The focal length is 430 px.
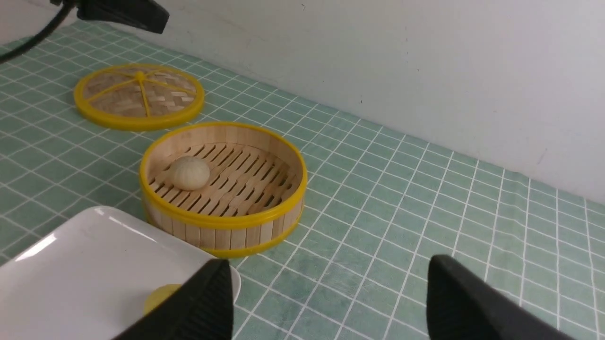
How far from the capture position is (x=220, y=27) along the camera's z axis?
927 millimetres

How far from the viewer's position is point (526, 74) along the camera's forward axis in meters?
0.71

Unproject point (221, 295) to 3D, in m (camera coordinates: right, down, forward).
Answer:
(-0.022, 0.029, 0.105)

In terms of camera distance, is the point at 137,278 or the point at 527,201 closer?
the point at 137,278

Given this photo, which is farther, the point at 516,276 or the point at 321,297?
the point at 516,276

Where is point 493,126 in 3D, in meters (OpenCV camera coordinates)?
(0.330, -0.093, 0.782)

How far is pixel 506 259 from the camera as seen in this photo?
0.62 m

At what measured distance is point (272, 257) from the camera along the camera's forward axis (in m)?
0.56

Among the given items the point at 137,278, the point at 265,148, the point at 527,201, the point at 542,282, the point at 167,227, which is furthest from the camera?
the point at 527,201

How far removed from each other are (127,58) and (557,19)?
826 millimetres

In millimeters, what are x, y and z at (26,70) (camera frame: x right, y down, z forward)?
(-557, -211, 839)

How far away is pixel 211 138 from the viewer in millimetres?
684

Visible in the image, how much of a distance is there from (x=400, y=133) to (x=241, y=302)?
19.77 inches

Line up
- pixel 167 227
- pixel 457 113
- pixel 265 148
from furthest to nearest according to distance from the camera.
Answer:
pixel 457 113
pixel 265 148
pixel 167 227

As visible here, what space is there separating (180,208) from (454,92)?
0.53 m

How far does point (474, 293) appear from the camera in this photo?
0.09 m

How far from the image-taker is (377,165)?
76.2 cm

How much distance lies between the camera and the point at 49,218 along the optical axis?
0.56m

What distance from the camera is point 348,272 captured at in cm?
56.0

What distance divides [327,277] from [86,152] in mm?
425

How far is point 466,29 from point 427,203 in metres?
0.30

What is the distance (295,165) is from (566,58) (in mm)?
456

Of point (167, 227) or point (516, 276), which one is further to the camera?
point (516, 276)
